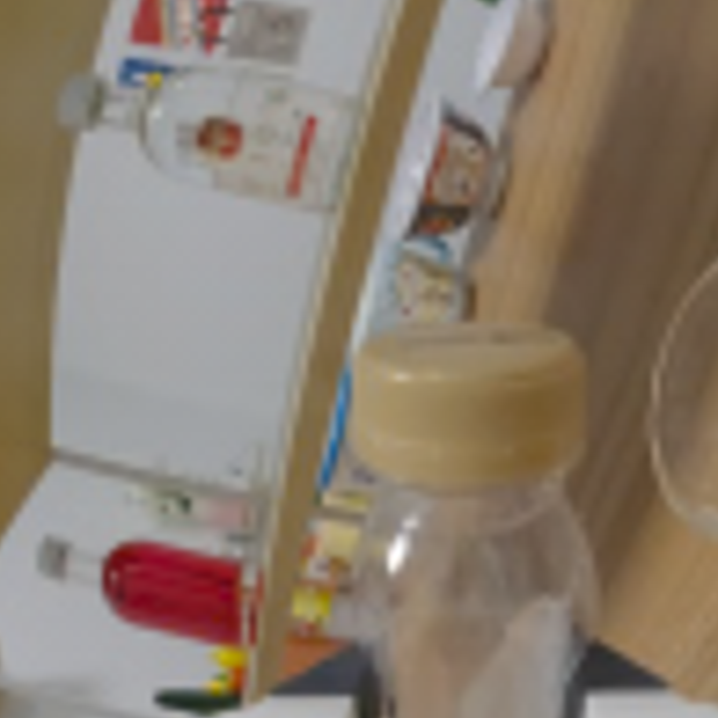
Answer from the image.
Q1. Depth reading at the point at (516, 69)?
A1. approx. 536 mm

Q2. Check whether the point at (472, 714) lies at a greater depth than the point at (54, 84). True or false?
A2. false

Q3. How far does the camera sit from the point at (575, 164)?
A3. approx. 418 mm

Q4. How far off is the point at (54, 84) from the point at (472, 714)?
A4. approx. 327 mm

Q5. Identify whichever of the point at (18, 377) and the point at (142, 157) lies farther from the camera.
A5. the point at (142, 157)

Q6. I want to know how far the point at (69, 523) is from the camera.
A6. approx. 1443 mm

